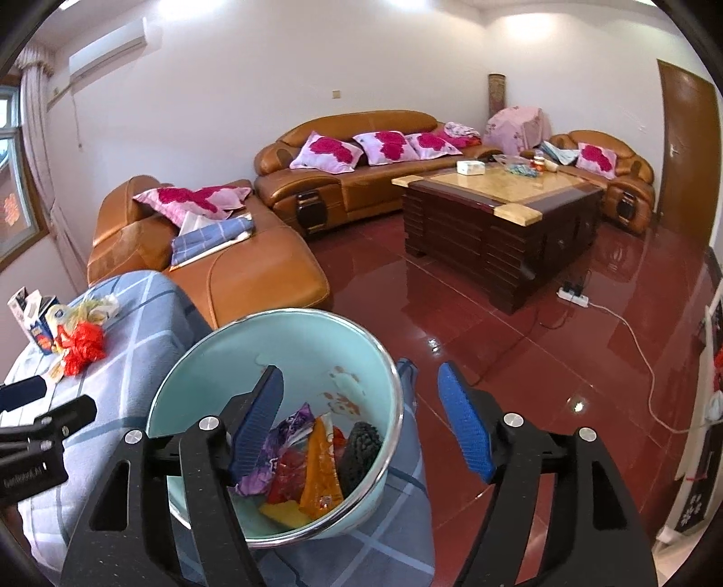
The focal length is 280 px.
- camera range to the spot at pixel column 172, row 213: 1.147m
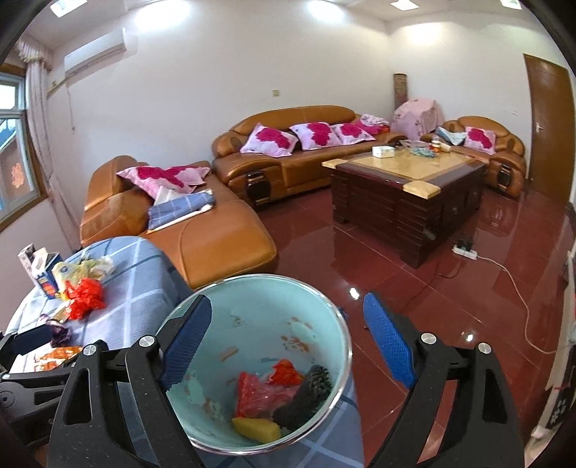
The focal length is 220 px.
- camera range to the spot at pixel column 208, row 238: 0.868m
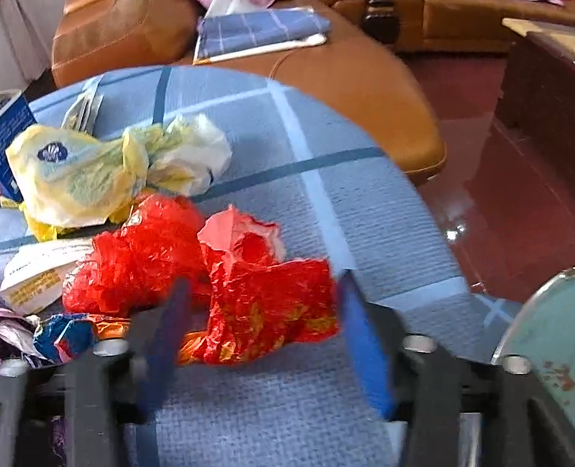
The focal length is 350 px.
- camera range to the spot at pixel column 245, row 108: 0.264m
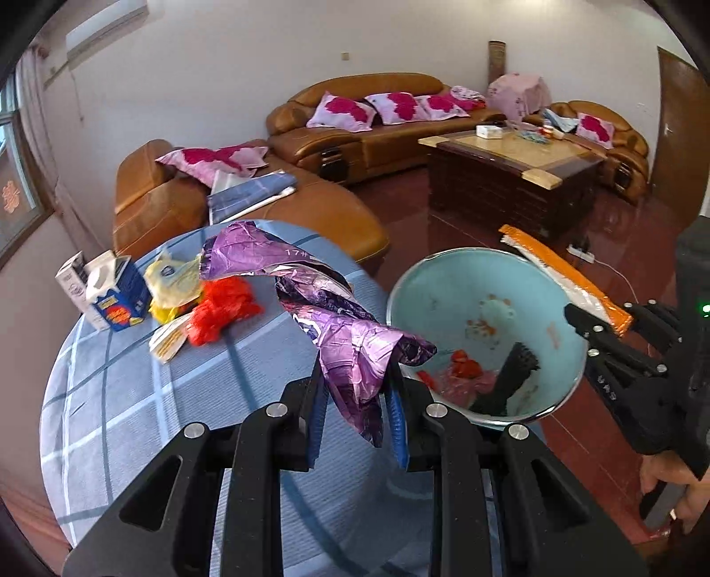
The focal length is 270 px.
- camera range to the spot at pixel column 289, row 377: 0.216m
